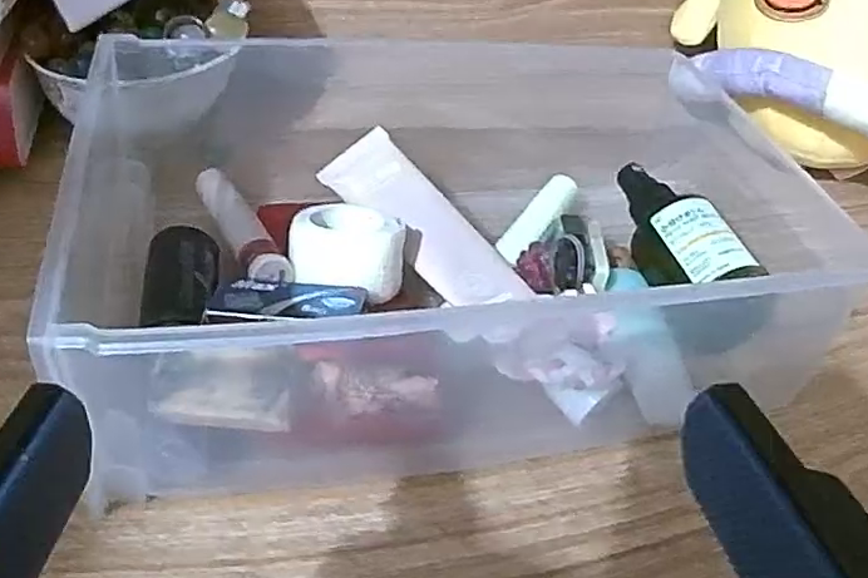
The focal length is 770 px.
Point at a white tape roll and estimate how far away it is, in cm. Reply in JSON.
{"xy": [341, 243], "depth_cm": 25.4}
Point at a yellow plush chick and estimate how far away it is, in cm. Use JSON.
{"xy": [837, 11], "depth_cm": 34.6}
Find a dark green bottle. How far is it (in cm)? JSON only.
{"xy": [684, 243], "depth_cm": 27.9}
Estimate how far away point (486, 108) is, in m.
0.338
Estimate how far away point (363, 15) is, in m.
0.435
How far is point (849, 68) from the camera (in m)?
0.342
